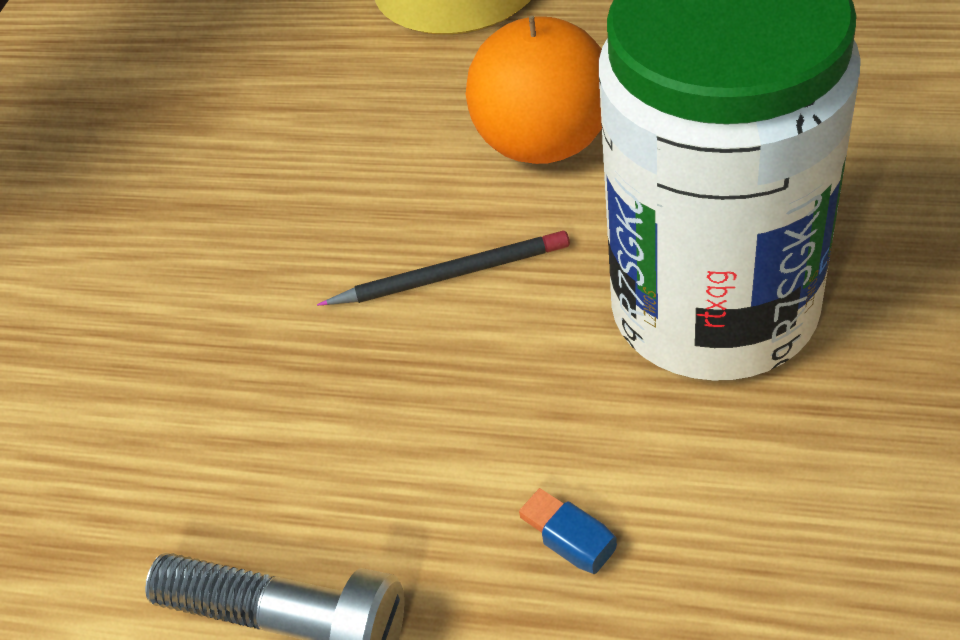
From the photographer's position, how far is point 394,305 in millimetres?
527

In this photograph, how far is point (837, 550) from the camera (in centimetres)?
42.5

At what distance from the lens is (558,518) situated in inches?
17.01

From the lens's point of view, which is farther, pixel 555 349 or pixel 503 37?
pixel 503 37

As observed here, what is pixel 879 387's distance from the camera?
0.468 meters

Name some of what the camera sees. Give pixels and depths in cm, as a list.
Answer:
- plug (570,531): 42.8 cm
- bolt (279,600): 40.8 cm

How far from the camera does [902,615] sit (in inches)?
16.01

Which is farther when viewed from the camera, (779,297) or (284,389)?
(284,389)

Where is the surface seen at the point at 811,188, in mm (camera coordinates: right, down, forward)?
(114, -45, 399)

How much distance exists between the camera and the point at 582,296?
51.7cm

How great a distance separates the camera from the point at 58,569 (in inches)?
18.13

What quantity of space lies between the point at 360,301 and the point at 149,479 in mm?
120

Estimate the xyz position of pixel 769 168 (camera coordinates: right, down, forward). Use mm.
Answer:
(95, -50, 382)

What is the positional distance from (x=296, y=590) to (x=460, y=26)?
35.0cm

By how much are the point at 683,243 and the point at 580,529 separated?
0.111 m

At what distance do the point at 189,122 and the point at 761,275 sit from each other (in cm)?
34.3

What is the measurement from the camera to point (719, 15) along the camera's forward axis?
15.20 inches
